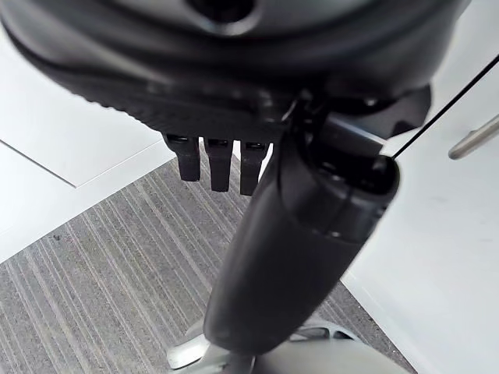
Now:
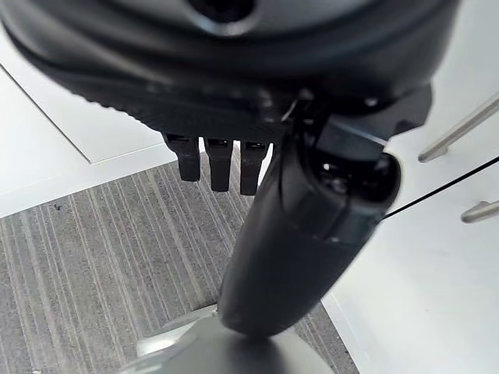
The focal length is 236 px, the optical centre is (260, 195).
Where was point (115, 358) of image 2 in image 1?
[143, 370]
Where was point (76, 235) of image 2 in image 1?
[80, 261]
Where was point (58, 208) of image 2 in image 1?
[58, 238]
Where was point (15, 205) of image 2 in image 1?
[15, 244]
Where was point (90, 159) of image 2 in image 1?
[74, 183]
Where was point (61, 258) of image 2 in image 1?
[71, 285]
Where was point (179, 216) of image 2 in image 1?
[177, 220]
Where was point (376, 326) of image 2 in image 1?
[391, 290]
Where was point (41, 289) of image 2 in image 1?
[60, 319]
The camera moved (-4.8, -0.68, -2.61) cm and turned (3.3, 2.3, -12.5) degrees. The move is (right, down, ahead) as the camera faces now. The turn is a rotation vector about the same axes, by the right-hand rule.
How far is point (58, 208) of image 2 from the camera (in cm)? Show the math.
Same point in image 1: (58, 238)
Lens distortion: small
Corrected for the turn = (58, 238) rotated by (-3.3, -2.3, 12.5) degrees = (33, 206)
Disparity in x = 33 - 58 = -25 px
Pixels from centre = 33 - 260 = -227 px
Depth = (focal length × move right - pixels from centre × move ahead) / disparity = (236 × (-4.8) - (-227) × (-2.61)) / (-25) = (-1132.8 - 592.47) / (-25) = -1725.27 / (-25) = 69.0 cm
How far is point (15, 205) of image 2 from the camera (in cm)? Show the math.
Same point in image 1: (15, 244)
Lens distortion: small
Corrected for the turn = (15, 244) rotated by (-3.3, -2.3, 12.5) degrees = (-14, 202)
Disparity in x = -14 - 15 = -29 px
Pixels from centre = -14 - 260 = -274 px
Depth = (focal length × move right - pixels from centre × move ahead) / disparity = (236 × (-4.8) - (-274) × (-2.61)) / (-29) = (-1132.8 - 715.14) / (-29) = -1847.94 / (-29) = 63.7 cm
